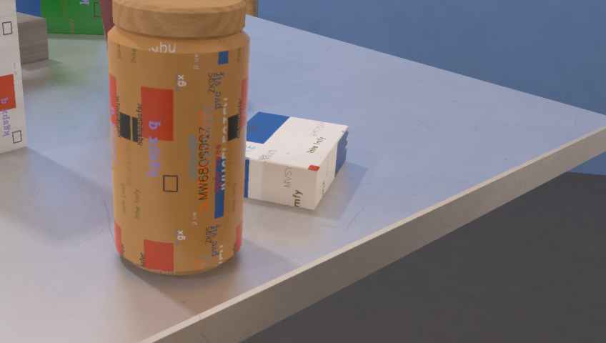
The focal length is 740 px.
Q1. How far off is the jar near (178, 131) from point (468, 251), in metres? No need to be exact.
A1. 2.1m

Q2. I'd like the distance from the camera to the box near (292, 158). Give it in metres. No need to be exact.
A2. 0.5m

Q3. What distance is the jar near (178, 131) from the camera at, in metres? No need to be exact.
A3. 0.4m

Q4. Give me the difference in range between point (535, 329) and point (256, 246), the first being farther. Give it in metres. No need to be exact.
A4. 1.6m

Q5. what depth is point (477, 296) at
Give it in metres. No need to be exact.
A5. 2.1m

